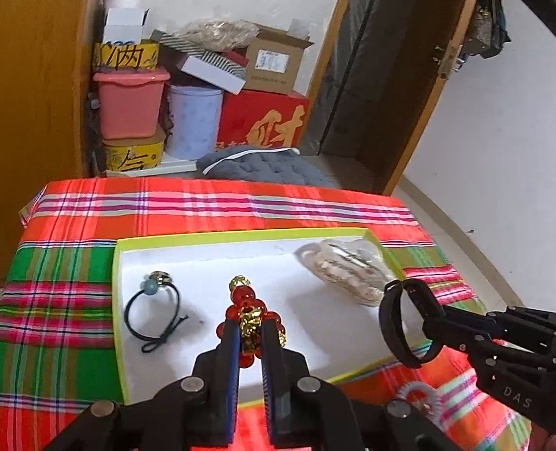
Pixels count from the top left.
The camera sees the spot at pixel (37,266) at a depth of 20.4 cm.
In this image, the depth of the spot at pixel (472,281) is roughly 142.8 cm.
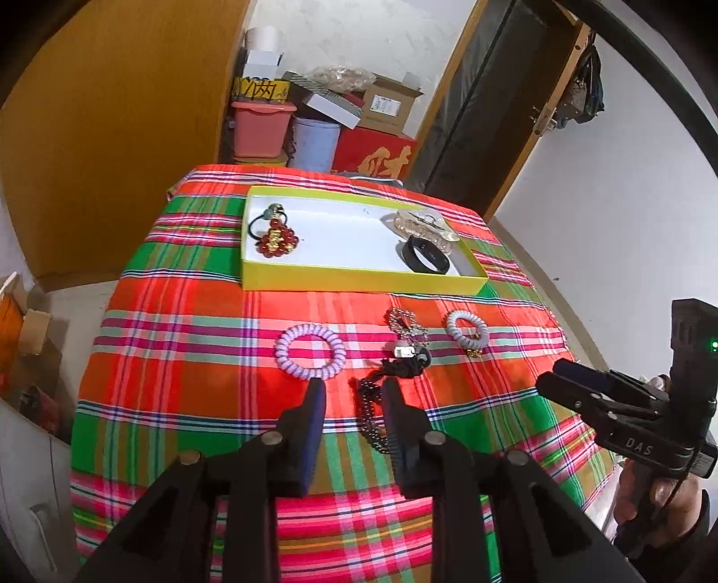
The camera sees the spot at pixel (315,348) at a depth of 21.9 cm.
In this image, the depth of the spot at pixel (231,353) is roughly 19.1 cm.
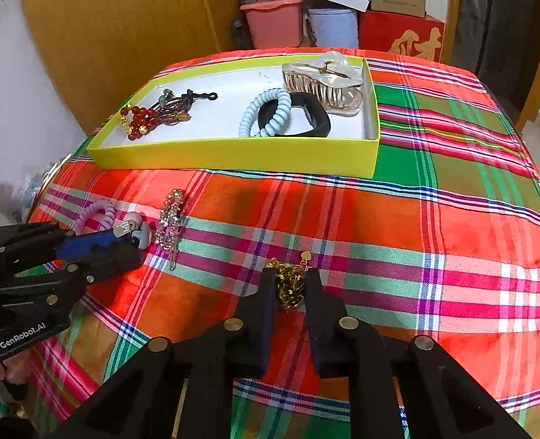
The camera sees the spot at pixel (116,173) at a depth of 21.6 cm.
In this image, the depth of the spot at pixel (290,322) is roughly 11.6 cm.
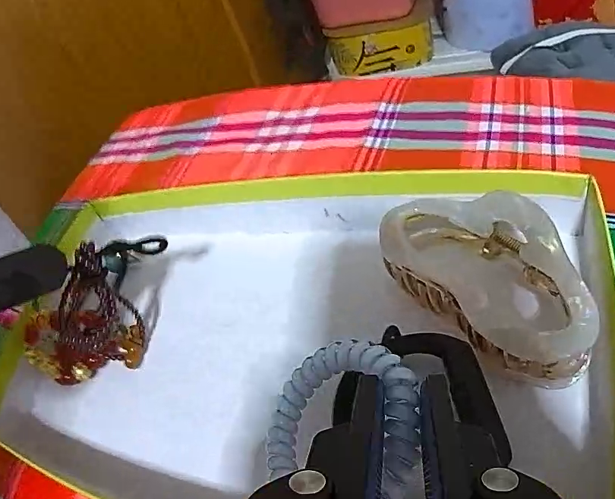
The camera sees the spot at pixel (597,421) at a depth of 12.5 cm.
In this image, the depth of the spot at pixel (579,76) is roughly 58.1 cm.
